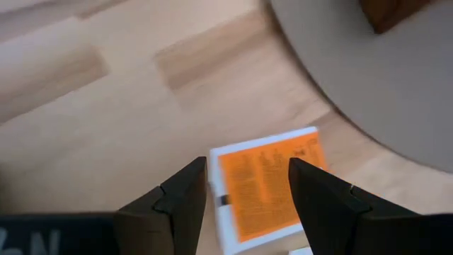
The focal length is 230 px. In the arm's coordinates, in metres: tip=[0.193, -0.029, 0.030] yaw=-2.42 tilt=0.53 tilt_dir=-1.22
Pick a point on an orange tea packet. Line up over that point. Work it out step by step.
Orange tea packet: pixel (267, 185)
Going straight down, the gripper lands at: (231, 167)
Error right in the image: about 0.025 m
Error up in the image: about -0.013 m
Image right, in the arm's axes = (cos(yaw), sin(yaw)) = (cos(-2.42), sin(-2.42)) = (-0.751, -0.661)
Image up, in the arm's axes = (-sin(yaw), cos(yaw)) = (0.661, -0.751)
Move = error right * image right + error up * image up = 0.025 * (-0.751, -0.661) + (-0.013) * (0.661, -0.751) = (-0.027, -0.007) m
New position = tip + move = (0.193, -0.029) + (-0.027, -0.007) = (0.166, -0.036) m
Distance to move = sqrt((-0.027)^2 + (-0.007)^2) = 0.028 m
Already lined up (within 0.02 m)? 0.028 >= 0.02, so no
